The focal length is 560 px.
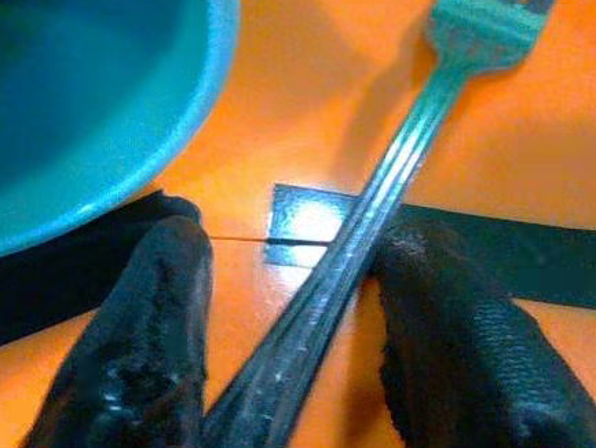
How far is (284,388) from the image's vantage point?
9.2 cm

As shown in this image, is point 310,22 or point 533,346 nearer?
point 533,346

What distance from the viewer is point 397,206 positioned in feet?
0.369

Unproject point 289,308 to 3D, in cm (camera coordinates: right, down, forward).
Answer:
(-0.2, 1.5, 10.1)

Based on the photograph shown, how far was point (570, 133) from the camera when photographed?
0.400 feet

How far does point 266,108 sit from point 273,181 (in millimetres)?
15

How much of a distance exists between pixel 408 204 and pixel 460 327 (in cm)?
4.7

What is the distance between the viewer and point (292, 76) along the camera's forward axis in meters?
0.112

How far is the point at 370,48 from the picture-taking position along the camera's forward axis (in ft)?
0.395

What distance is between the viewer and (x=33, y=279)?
10.0 cm

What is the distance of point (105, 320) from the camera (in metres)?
0.074

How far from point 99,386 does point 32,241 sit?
0.107 feet

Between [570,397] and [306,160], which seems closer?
[570,397]

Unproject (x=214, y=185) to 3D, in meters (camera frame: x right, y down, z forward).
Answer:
(-0.017, -0.008, 0.109)

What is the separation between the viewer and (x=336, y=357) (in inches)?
3.87

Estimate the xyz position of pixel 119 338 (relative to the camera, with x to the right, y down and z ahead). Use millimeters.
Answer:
(-22, 14, 68)

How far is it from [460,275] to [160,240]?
0.043 m

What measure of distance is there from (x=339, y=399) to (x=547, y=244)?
0.053m

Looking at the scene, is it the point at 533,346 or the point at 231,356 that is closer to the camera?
the point at 533,346

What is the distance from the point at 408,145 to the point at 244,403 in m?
0.060

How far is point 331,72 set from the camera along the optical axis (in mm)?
121
